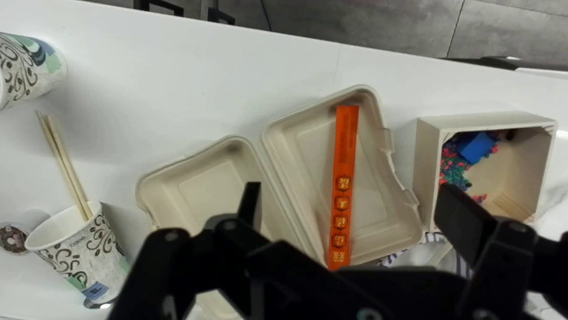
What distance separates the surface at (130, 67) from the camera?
38.8 centimetres
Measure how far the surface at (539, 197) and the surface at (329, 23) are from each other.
103.8 centimetres
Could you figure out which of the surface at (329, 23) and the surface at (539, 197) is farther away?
The surface at (329, 23)
